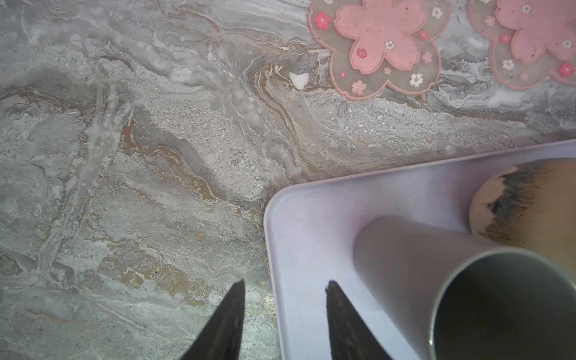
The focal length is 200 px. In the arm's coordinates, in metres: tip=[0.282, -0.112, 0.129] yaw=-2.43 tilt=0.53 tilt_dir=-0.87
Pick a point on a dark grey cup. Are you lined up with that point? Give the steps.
Dark grey cup: at (405, 265)
Where the gripper would land: (283, 236)
Gap right in the picture: about 0.077 m
Gap up in the picture: about 0.001 m
Picture right, in the arm's axes = (cos(yaw), sin(yaw)) = (cos(-2.43), sin(-2.43)) = (-0.757, -0.653)
Picture up, in the arm's axes = (-sin(yaw), cos(yaw)) = (0.653, -0.757)
Move = gap right * picture right + gap up * picture up = 0.077 * (-0.757, -0.653) + 0.001 * (0.653, -0.757) = (-0.058, -0.051) m
Target = tip + move = (0.282, -0.112) + (-0.058, -0.051) = (0.224, -0.163) m
Length of the move = sqrt((-0.058)^2 + (-0.051)^2) = 0.077 m
Lined up (within 0.02 m)? 0.077 >= 0.02, so no
